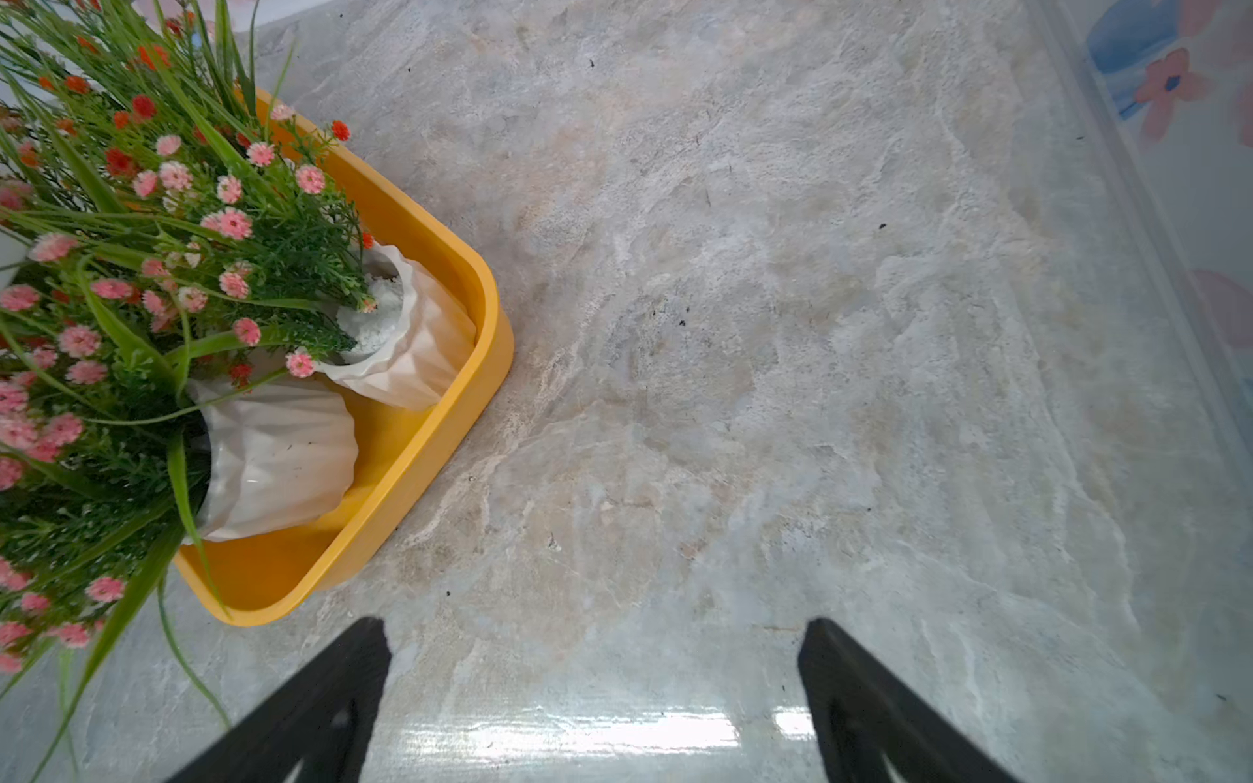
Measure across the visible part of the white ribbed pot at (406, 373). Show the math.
Real span ~ 8.8 cm
Edge pixels: (375, 399), (430, 274)
Span in pixels = sqrt((430 - 375)**2 + (399 - 274)**2) = 137 px
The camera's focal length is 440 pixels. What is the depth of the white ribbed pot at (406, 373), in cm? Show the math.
Depth = focal length * real span / span in pixels = 440 * 8.8 / 137 = 28.3 cm
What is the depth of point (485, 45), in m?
0.450
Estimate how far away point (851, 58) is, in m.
0.370
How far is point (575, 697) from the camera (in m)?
0.294
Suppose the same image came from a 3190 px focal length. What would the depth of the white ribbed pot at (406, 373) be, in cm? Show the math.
Depth = focal length * real span / span in pixels = 3190 * 8.8 / 137 = 204.9 cm
